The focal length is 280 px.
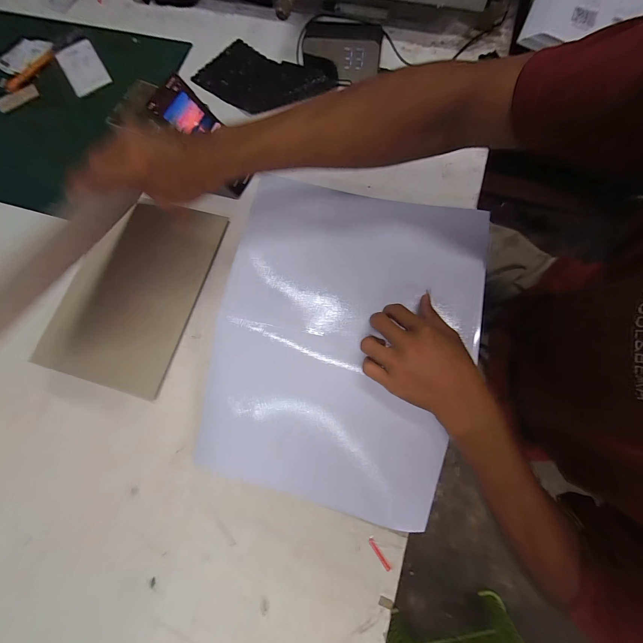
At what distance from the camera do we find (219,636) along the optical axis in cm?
33.8

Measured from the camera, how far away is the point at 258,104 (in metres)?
0.543

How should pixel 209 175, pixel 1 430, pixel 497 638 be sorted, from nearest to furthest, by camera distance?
pixel 209 175 < pixel 1 430 < pixel 497 638

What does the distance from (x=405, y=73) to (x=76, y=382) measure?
1.807 feet

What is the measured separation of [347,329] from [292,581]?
0.328 metres

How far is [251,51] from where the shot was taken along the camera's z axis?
59.4 cm

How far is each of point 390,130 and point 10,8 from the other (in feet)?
3.570

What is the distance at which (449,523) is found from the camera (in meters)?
0.946

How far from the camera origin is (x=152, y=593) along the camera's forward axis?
0.351 m

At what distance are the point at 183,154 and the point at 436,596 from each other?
1.296 m

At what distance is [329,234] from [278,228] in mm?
70

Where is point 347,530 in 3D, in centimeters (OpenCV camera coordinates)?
(3.3, 26.4, 35.8)

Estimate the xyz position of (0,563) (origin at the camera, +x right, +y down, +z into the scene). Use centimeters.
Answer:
(-41.1, 31.0, 36.2)

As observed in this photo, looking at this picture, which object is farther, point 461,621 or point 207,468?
point 461,621

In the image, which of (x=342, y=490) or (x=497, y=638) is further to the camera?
(x=497, y=638)

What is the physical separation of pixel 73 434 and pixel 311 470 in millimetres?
337

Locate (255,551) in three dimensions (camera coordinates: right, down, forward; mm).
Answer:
(-83, 293, 361)

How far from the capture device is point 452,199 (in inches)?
18.92

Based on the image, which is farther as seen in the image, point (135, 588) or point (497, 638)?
point (497, 638)

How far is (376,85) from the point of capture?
10.25 inches

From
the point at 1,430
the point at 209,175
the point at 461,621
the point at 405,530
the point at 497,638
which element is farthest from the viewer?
the point at 461,621

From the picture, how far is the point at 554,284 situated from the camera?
0.474 m

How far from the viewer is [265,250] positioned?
401mm
